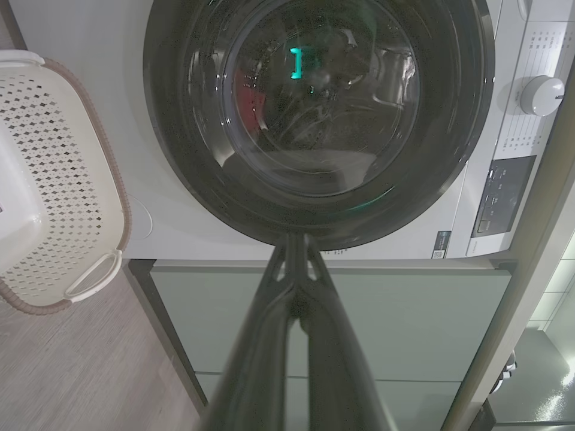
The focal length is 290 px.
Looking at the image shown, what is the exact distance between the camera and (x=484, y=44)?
1.141ft

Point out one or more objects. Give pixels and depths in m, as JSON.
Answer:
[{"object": "white dial", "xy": [541, 94], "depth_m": 0.391}]

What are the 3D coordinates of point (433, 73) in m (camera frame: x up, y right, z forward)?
(0.198, 0.202, 0.390)

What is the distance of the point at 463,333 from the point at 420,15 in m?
0.71

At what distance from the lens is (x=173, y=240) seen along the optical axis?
61.7 cm

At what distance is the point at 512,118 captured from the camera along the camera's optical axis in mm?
426

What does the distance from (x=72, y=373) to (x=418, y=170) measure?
2.458 feet

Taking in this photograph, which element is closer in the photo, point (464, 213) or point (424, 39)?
point (424, 39)

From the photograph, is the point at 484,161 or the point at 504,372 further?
the point at 504,372

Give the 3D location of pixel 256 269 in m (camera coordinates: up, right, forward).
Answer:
(-0.117, -0.067, 0.646)

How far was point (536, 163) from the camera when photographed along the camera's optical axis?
18.47 inches

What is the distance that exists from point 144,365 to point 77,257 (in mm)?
495

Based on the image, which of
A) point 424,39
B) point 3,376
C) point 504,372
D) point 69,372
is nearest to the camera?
point 424,39

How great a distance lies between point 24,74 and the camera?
1.211 ft

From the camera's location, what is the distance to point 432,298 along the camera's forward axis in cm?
63.1

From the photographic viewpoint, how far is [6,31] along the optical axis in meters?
0.45

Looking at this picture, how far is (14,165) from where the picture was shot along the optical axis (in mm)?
465

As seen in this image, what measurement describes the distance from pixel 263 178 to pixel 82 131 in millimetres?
287
